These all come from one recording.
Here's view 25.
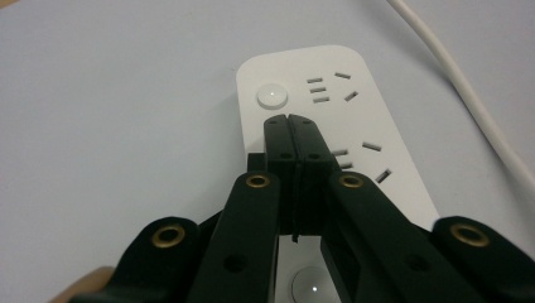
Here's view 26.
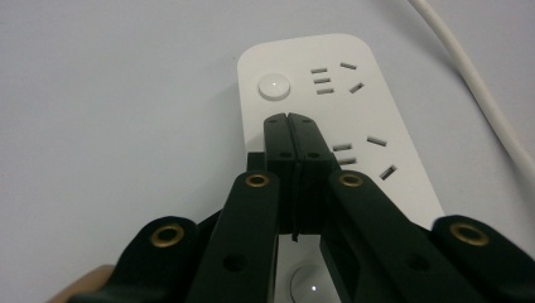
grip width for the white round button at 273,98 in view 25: 1.5 cm
